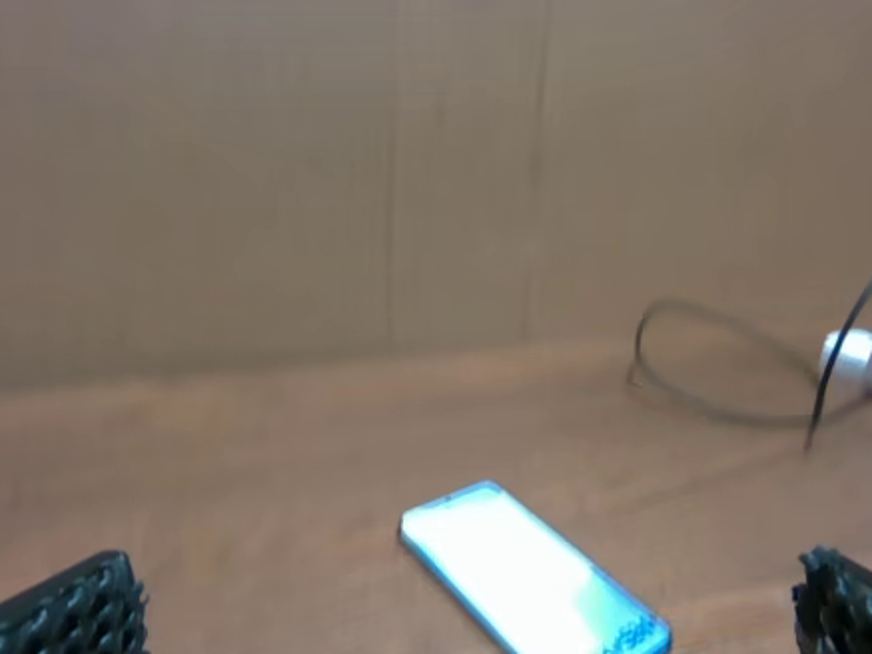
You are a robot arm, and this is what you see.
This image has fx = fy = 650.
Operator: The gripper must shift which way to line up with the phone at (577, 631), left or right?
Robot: Looks like right.
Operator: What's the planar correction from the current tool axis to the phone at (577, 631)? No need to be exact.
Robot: Move the gripper 6 centimeters right and 19 centimeters down.
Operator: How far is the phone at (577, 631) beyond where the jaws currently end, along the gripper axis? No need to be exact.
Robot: About 16 centimeters.
